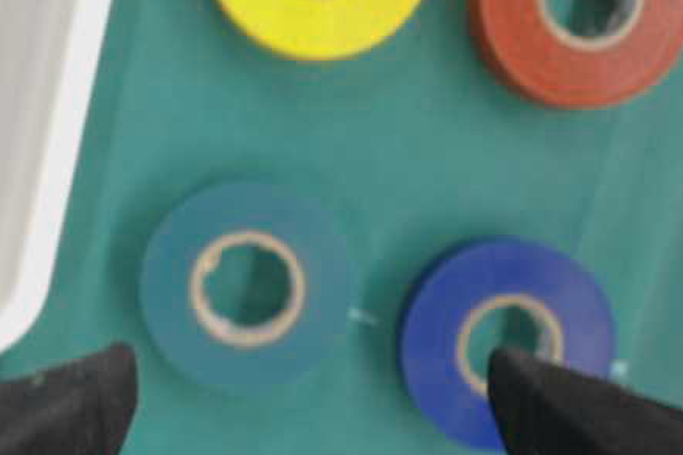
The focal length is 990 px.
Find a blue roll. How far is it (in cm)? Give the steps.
Location: (233, 357)
Opposite edges: (145, 319), (347, 252)
Apparent span = √((347 − 145)² + (319 − 252)²) = 213 px
Physical span ≈ 7.1 cm
Depth = focal length × physical span ÷ apparent span = 990 × 7.1 ÷ 213 = 33.0 cm
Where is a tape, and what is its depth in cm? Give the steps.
Location: (306, 22)
Opposite edges: (225, 10), (412, 10)
Apparent span = 412 − 225 = 187 px
Physical span ≈ 6.1 cm
Depth = focal length × physical span ÷ apparent span = 990 × 6.1 ÷ 187 = 32.3 cm
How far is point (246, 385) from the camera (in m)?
0.34
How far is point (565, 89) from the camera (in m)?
0.33
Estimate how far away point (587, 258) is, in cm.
36.2
